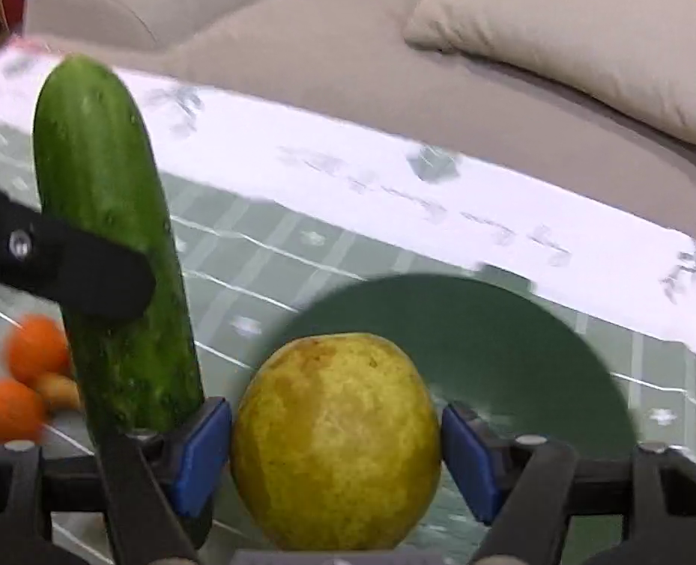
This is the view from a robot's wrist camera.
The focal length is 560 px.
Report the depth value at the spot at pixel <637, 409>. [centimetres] 33.7 cm.
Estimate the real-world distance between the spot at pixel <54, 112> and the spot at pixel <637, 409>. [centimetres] 36.7 cm.
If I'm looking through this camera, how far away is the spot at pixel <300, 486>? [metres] 0.118 m.
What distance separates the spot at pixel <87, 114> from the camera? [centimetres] 12.8 cm.
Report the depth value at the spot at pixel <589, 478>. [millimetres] 85 mm.
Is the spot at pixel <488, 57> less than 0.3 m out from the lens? Nope.
